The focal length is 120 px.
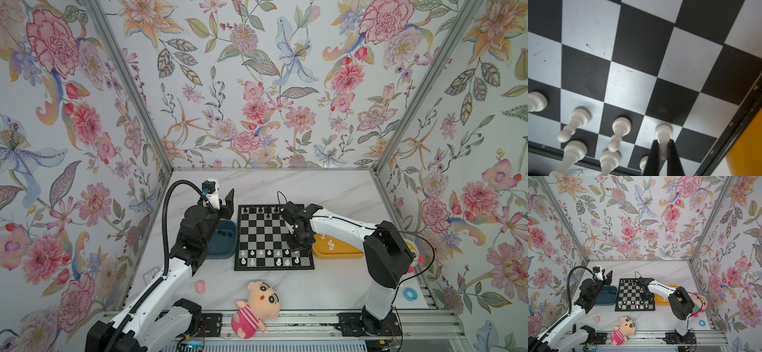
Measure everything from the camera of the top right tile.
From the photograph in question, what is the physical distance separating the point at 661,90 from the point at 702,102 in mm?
34

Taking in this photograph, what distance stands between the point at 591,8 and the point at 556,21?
0.03 metres

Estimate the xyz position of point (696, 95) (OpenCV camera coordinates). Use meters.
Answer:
(0.041, 0.005, 0.094)

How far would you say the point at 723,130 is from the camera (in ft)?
0.34

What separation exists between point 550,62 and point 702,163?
0.527ft

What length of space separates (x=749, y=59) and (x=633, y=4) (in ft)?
0.28

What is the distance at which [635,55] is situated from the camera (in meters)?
0.09

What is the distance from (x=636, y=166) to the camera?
14.3cm

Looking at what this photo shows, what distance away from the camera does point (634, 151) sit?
13.2cm

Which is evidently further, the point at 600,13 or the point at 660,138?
the point at 660,138

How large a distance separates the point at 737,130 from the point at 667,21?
0.338ft

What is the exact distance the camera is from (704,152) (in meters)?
0.12

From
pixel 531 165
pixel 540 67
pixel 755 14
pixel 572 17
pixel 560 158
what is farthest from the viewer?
pixel 531 165

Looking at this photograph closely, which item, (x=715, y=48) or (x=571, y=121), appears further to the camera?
(x=571, y=121)

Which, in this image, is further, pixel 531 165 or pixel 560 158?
pixel 531 165

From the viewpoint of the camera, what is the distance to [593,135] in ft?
0.43

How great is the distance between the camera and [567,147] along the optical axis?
5.21 inches

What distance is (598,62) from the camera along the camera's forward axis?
9.5cm

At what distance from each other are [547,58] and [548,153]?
3.98 inches

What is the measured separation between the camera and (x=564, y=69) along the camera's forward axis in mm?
103

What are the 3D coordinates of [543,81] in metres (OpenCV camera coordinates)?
(-0.080, -0.006, 0.111)

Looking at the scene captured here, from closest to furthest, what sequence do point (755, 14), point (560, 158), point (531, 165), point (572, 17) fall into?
point (755, 14), point (572, 17), point (560, 158), point (531, 165)

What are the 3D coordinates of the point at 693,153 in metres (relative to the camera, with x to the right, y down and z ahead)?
(0.049, 0.060, 0.122)
